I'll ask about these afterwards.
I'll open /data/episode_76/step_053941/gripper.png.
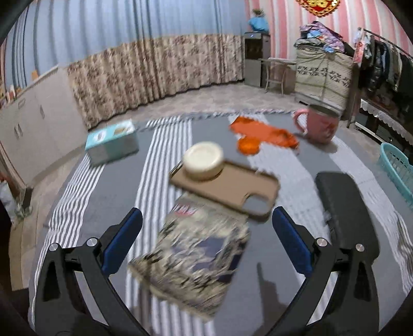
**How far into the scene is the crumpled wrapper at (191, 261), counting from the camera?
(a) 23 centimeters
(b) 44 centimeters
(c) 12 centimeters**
(c)

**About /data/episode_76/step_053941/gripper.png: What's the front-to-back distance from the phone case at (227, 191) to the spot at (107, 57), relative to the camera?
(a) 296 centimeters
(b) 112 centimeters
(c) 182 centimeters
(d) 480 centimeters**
(b)

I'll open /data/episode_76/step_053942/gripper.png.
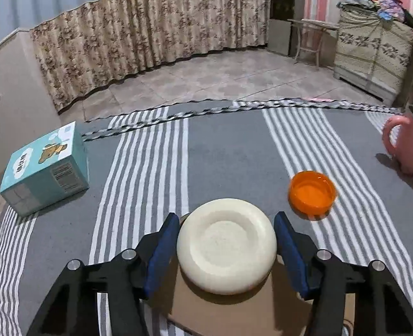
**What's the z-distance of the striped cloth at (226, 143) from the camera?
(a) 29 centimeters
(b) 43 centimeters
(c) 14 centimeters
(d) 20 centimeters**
(d)

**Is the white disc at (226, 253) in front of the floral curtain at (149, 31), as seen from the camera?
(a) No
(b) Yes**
(b)

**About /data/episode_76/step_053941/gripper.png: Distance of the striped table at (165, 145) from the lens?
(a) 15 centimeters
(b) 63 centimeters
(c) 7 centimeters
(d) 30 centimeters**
(d)

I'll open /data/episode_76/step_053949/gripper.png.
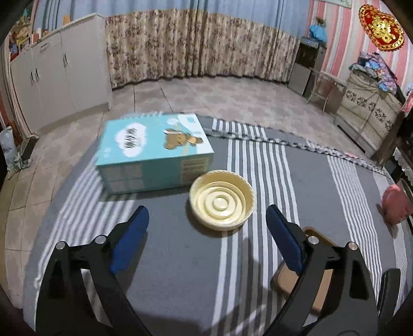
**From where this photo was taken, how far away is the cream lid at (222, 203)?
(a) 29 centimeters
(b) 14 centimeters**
(b)

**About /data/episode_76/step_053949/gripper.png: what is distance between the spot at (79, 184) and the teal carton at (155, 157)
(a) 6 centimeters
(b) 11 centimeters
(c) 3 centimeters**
(b)

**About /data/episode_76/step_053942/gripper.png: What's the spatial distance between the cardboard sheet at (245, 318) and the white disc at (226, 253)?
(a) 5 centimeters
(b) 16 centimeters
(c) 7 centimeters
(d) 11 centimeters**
(a)

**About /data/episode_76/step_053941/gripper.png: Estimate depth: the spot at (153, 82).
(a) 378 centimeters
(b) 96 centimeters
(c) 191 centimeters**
(c)

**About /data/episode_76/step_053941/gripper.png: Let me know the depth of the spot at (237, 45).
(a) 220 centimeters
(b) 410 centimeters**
(a)

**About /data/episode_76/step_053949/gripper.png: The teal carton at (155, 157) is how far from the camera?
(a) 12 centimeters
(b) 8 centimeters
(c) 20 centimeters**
(a)

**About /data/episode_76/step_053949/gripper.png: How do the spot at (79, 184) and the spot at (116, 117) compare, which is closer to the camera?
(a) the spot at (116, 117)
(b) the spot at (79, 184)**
(b)

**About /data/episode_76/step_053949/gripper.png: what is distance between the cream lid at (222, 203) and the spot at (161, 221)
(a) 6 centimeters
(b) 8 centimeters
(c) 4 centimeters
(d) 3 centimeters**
(a)

